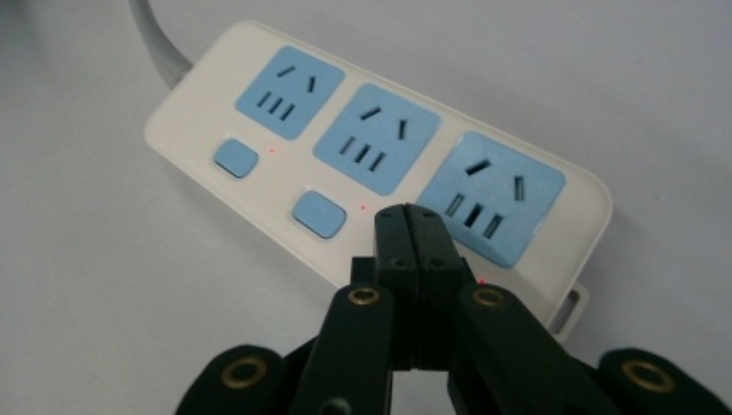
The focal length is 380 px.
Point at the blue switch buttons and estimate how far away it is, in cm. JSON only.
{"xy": [318, 211], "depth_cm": 12.3}
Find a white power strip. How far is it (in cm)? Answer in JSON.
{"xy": [261, 182], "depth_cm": 13.2}
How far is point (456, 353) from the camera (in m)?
0.07
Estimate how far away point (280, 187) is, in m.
0.13
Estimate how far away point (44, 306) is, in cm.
17.0
